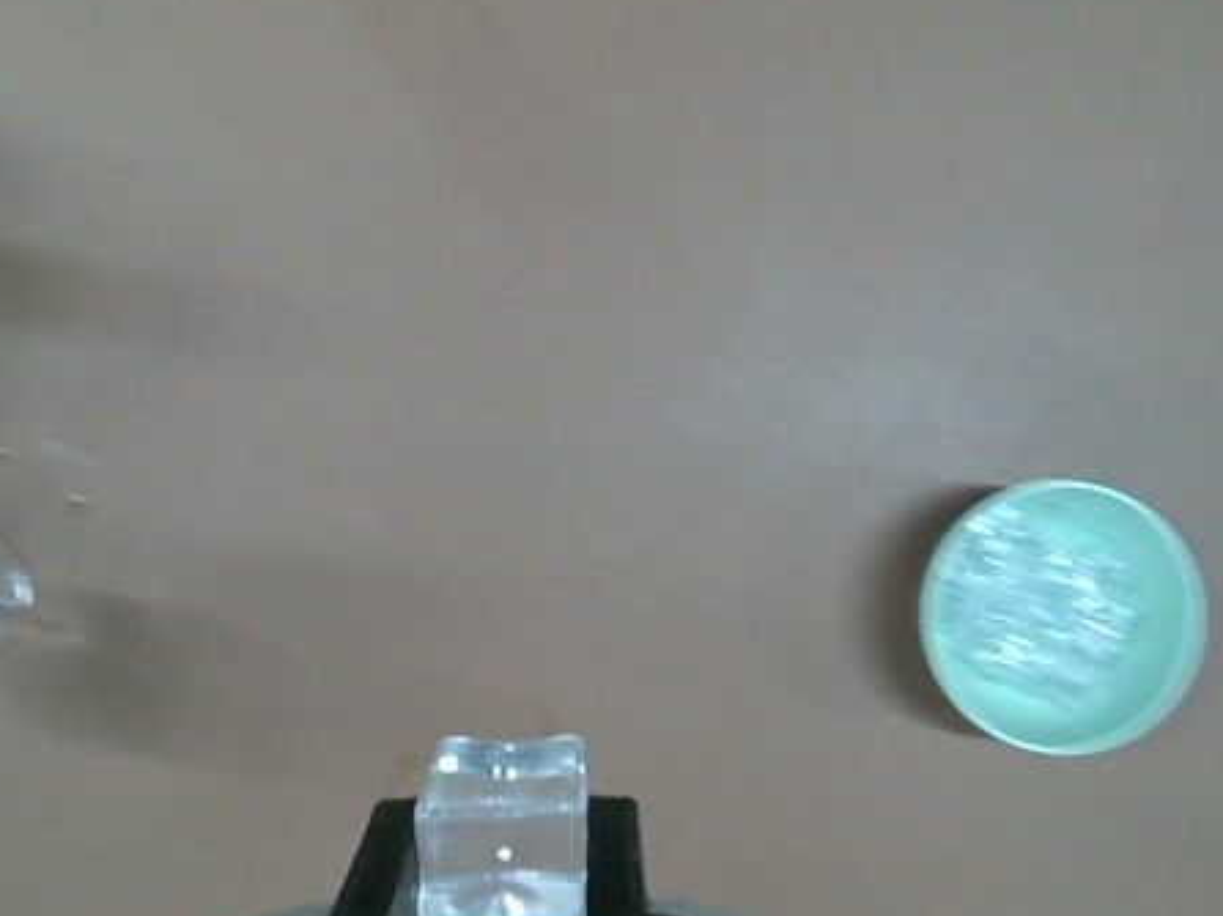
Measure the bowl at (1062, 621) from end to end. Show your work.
Physical span ≈ 14.1 cm
Opposite edges: (917, 618), (1207, 618)
Span in pixels = 1207 − 917 = 290 px
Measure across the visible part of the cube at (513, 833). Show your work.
Physical span ≈ 2.4 cm
Opposite edges: (415, 833), (585, 833)
Span in pixels = 585 − 415 = 170 px
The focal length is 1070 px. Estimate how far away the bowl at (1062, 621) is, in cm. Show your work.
Distance from the camera = focal length × physical span / span in pixels = 1070 × 14.1 / 290 = 52.0 cm
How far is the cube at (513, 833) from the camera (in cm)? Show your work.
Distance from the camera = focal length × physical span / span in pixels = 1070 × 2.4 / 170 = 15.1 cm
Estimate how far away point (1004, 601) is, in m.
0.548
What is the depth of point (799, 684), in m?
0.573
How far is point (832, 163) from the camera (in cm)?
57.0
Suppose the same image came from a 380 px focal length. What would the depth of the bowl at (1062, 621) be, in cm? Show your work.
Distance from the camera = focal length × physical span / span in pixels = 380 × 14.1 / 290 = 18.5 cm
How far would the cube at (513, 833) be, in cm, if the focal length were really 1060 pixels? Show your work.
Distance from the camera = focal length × physical span / span in pixels = 1060 × 2.4 / 170 = 15.0 cm
